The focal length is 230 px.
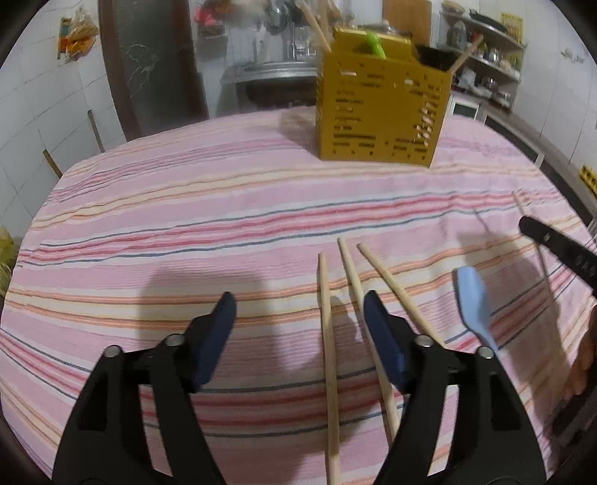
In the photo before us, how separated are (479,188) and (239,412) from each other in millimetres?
340

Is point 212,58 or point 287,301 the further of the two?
point 212,58

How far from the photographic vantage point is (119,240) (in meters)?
0.176

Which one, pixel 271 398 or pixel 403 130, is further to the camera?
pixel 403 130

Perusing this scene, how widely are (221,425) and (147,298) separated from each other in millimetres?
105

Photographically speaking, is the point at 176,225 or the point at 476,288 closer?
the point at 476,288

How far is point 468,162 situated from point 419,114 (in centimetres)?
13.7

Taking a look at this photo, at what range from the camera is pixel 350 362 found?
0.390 ft

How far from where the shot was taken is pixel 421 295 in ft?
0.472

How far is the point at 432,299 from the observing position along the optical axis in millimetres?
141

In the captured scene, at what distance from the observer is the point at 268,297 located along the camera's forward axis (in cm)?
14.8

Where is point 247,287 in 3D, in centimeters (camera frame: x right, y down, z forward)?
(-3.5, 3.4, 15.3)

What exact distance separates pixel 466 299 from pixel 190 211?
0.246 m

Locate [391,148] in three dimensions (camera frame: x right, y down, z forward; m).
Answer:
(0.113, -0.107, 0.248)

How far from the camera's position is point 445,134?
1.075 ft

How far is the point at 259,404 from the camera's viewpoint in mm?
102

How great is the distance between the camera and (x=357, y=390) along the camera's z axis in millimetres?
107

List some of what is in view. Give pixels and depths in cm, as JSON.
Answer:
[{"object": "yellow slotted utensil holder", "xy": [381, 111], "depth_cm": 21.3}, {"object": "light blue spoon", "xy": [473, 298], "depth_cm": 13.3}]
